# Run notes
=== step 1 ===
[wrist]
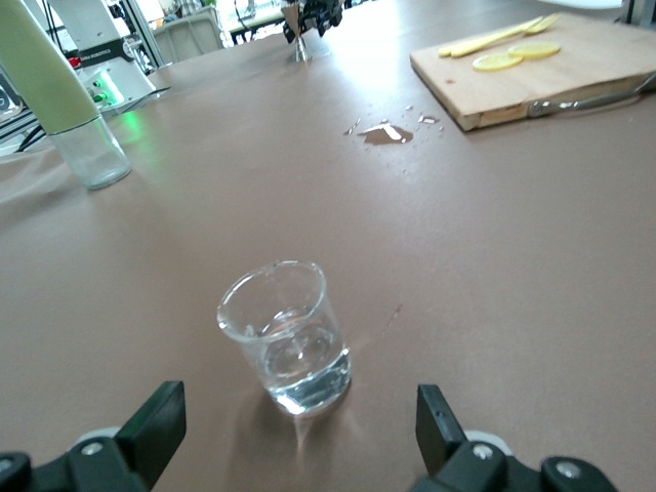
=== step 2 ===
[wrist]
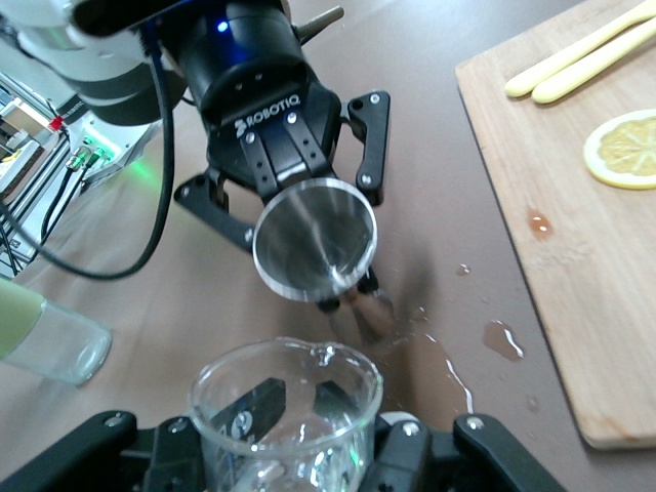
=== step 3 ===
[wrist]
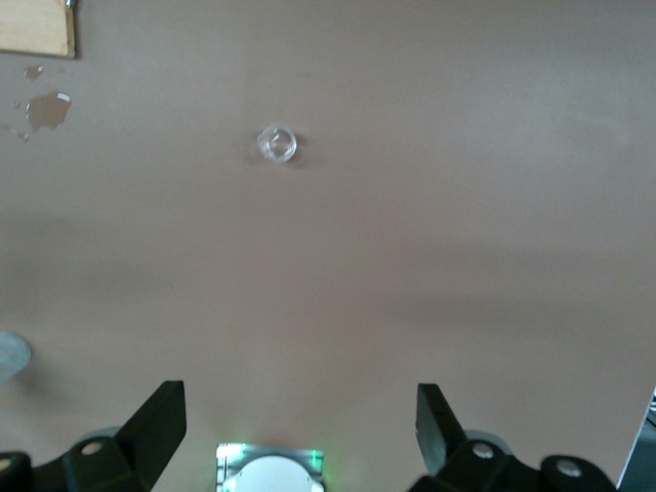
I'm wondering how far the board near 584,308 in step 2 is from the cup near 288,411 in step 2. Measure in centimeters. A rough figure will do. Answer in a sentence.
The actual distance between the cup near 288,411 in step 2 and the board near 584,308 in step 2 is close to 16 cm.
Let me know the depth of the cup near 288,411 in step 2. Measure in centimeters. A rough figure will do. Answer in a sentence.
Measured from the camera, the cup near 288,411 in step 2 is 14 cm away.
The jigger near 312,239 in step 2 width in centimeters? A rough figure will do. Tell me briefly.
The jigger near 312,239 in step 2 is roughly 5 cm across.
